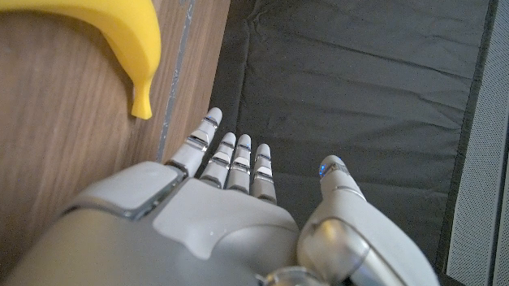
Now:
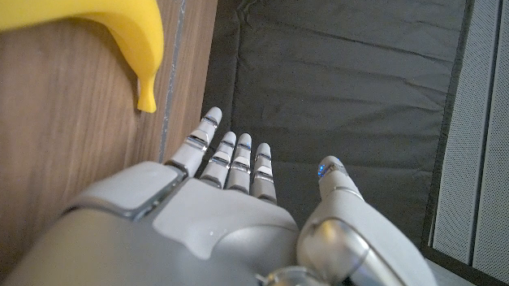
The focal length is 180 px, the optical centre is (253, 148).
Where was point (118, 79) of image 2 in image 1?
[109, 82]
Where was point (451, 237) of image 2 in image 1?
[466, 266]
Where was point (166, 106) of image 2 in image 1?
[167, 111]
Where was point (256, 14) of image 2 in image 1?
[267, 23]
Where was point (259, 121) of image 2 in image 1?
[264, 130]
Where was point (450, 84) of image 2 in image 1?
[468, 102]
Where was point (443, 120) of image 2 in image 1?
[460, 139]
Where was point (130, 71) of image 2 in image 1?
[124, 75]
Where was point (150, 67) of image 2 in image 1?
[145, 71]
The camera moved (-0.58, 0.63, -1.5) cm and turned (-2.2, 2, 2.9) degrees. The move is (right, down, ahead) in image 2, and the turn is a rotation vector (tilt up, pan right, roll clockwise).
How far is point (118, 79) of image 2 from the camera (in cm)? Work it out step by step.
Match in image 1: (109, 82)
Lens distortion: small, but non-square pixels can throw off triangulation
Estimated depth ~ 14.2 cm
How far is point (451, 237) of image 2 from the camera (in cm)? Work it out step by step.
Match in image 1: (466, 266)
Lens distortion: small, but non-square pixels can throw off triangulation
Estimated depth ~ 106.9 cm
